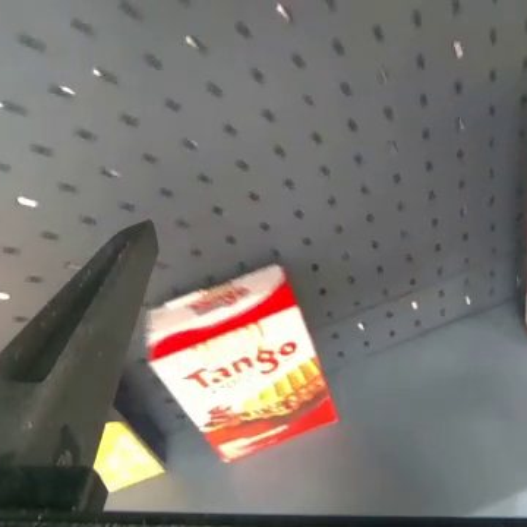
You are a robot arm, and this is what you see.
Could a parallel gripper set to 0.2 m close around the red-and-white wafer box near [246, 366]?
Yes
